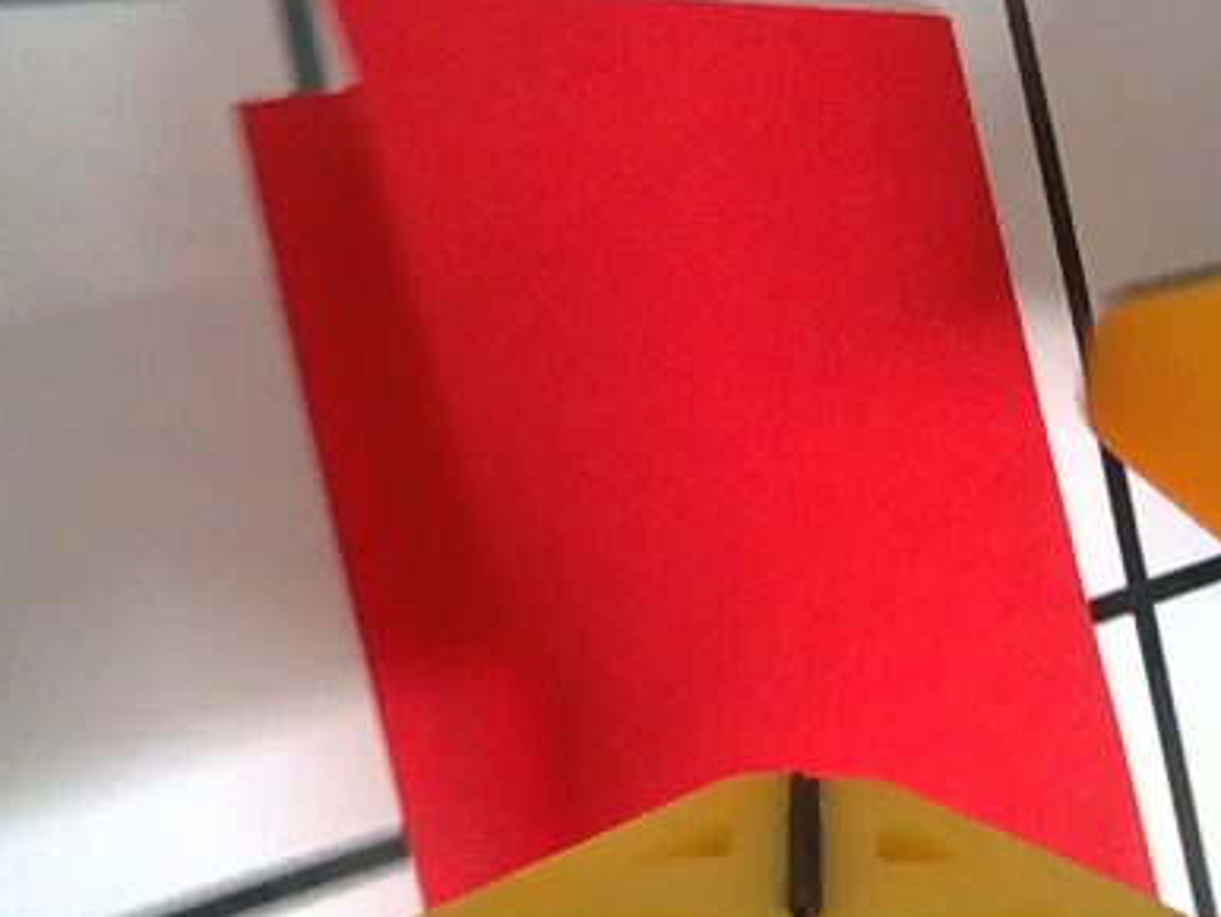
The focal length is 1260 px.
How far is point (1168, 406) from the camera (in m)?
0.134
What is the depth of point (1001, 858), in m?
0.077
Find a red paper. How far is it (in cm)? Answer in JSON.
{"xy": [650, 289], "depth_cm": 14.8}
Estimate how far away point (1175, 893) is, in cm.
18.4
